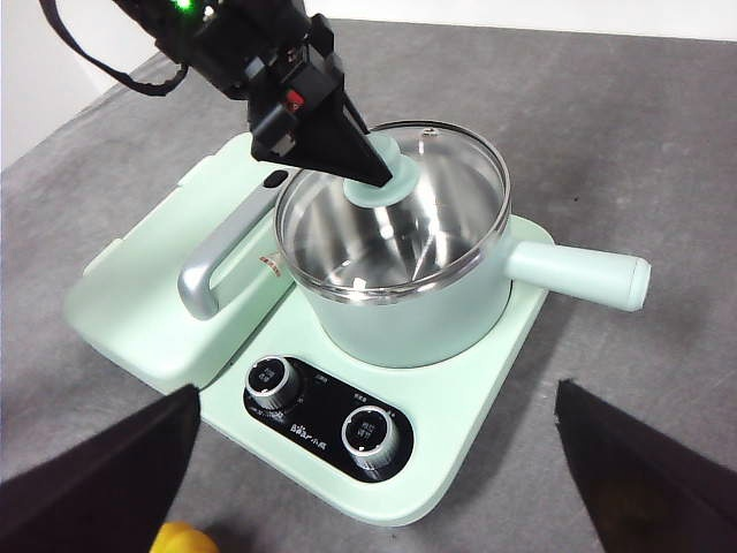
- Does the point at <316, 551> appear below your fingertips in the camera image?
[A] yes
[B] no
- [A]
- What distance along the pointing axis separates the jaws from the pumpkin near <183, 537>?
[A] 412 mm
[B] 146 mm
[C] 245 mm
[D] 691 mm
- [B]
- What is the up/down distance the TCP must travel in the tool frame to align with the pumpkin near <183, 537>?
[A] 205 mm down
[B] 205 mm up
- [A]
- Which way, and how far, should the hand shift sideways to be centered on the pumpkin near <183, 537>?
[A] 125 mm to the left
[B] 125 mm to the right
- [A]
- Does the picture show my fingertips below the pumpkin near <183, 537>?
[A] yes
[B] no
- [B]
